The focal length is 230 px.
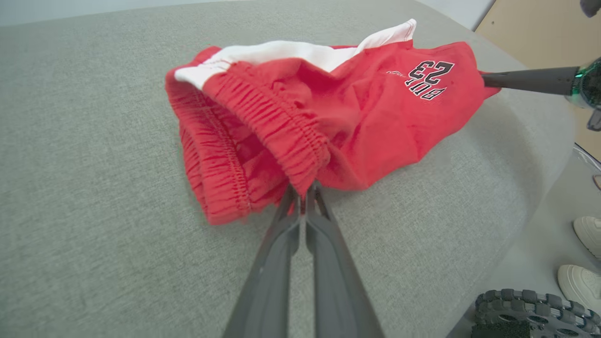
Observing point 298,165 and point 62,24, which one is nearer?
point 298,165

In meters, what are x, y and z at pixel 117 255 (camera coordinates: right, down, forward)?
(-0.096, 0.048, 0.117)

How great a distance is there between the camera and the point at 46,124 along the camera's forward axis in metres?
0.147

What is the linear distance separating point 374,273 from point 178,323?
116 mm

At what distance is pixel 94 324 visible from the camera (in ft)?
0.334

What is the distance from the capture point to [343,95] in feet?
0.594

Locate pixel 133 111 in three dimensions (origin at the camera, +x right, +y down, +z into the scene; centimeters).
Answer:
(-12.2, -3.7, 16.4)

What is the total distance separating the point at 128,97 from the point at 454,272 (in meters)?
0.278

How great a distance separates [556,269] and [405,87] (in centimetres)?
88.7

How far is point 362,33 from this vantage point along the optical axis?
12.59 inches

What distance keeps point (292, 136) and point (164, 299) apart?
0.106 metres

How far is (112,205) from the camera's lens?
128 millimetres

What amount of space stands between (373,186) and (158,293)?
0.497 feet

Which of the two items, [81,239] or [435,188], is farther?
[435,188]

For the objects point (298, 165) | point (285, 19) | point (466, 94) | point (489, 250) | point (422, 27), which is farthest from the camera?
point (422, 27)

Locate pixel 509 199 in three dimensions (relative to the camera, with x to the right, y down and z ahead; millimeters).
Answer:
(199, 35, 214)

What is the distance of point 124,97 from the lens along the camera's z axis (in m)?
0.170

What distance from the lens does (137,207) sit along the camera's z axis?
130 mm

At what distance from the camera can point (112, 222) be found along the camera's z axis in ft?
0.405

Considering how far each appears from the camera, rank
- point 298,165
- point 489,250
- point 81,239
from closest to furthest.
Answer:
point 298,165, point 81,239, point 489,250

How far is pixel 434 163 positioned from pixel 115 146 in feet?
0.826

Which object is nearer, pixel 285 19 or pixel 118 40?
pixel 118 40

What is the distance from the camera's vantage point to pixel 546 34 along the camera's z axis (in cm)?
89.4
